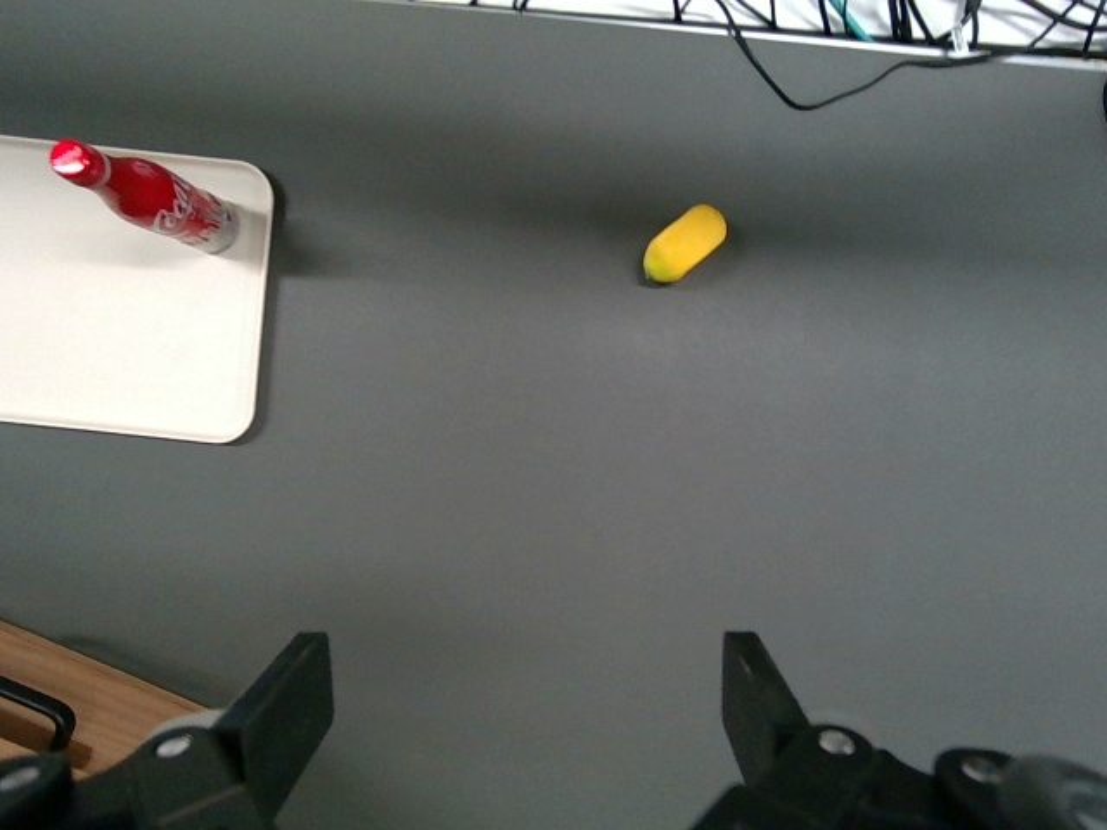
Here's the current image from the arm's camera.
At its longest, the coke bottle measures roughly 17.2 centimetres.
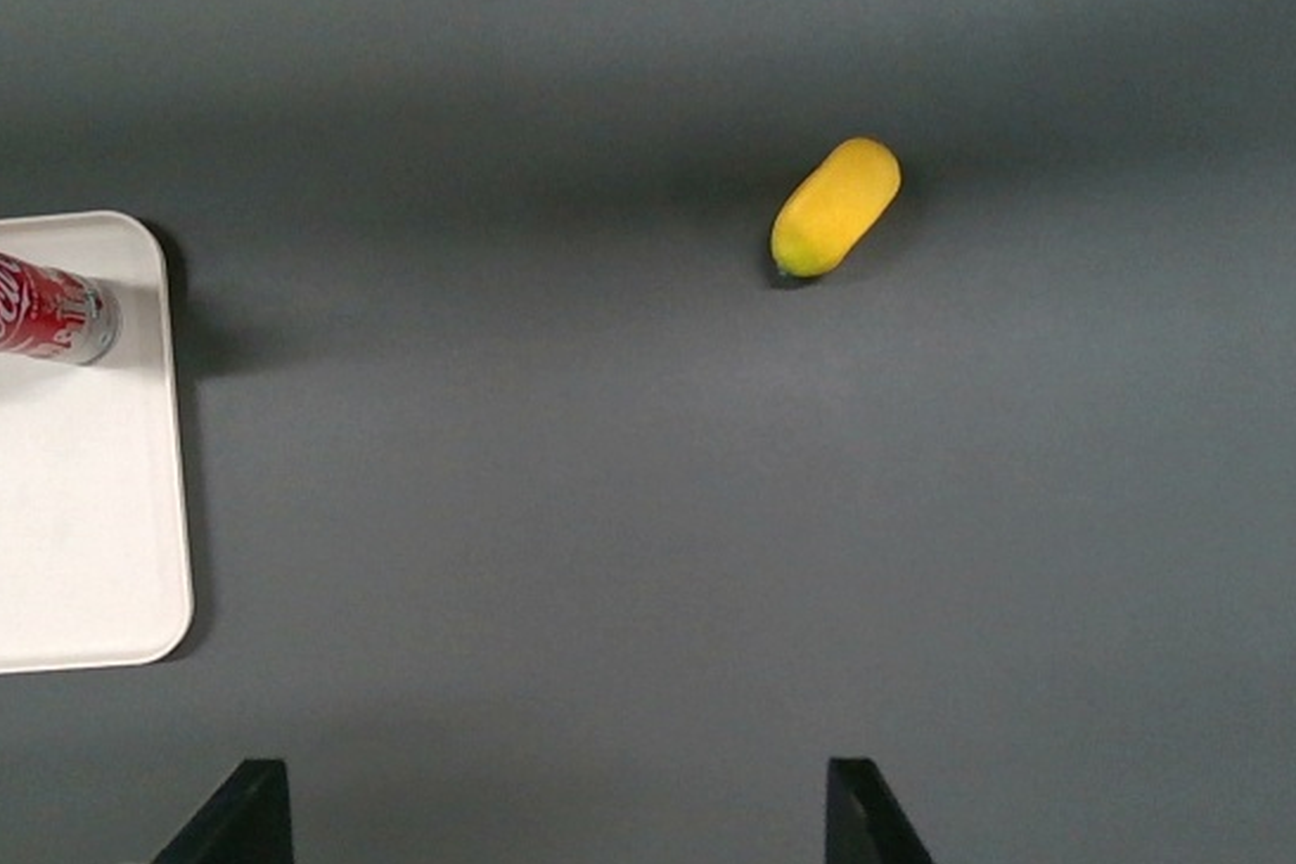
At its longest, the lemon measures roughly 8.7 centimetres.
